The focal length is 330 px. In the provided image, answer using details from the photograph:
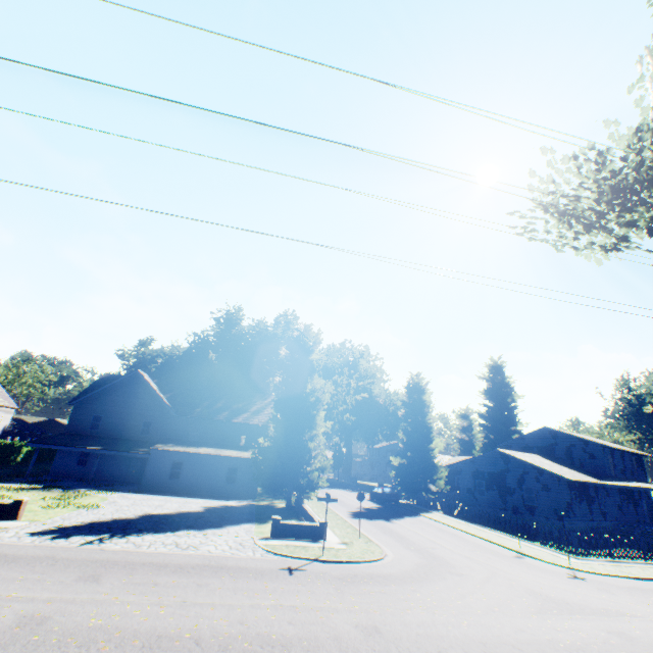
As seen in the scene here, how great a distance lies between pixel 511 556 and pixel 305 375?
1929 centimetres

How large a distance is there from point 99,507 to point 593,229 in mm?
27497

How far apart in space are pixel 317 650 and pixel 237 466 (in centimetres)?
2559

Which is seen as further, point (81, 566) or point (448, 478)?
point (448, 478)

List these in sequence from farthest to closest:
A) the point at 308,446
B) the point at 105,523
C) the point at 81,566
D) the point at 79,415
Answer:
the point at 79,415 → the point at 308,446 → the point at 105,523 → the point at 81,566

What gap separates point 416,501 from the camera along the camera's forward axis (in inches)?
1532

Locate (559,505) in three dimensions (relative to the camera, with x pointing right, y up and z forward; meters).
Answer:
(20.04, -15.39, 28.06)

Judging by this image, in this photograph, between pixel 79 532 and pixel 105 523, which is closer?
pixel 79 532

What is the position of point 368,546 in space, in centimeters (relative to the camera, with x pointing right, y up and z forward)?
(217, -1128, 1675)

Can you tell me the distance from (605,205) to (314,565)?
1566 cm

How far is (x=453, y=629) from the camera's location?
9094 mm

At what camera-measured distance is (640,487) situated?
90.8ft

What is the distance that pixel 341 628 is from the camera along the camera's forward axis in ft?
28.0

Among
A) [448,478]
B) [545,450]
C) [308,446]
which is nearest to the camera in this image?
[308,446]

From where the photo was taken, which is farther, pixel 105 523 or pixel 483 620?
pixel 105 523

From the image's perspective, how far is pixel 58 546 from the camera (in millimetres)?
12359

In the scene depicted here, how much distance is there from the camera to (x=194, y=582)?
1041 cm

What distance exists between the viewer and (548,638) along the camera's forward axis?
9125 mm

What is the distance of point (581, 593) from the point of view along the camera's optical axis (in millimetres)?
13125

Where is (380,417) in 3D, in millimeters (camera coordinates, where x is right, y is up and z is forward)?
(12018, -20487, 73250)

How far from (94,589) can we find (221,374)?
3750 cm

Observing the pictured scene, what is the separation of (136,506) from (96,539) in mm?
8724

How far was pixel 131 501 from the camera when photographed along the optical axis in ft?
74.8
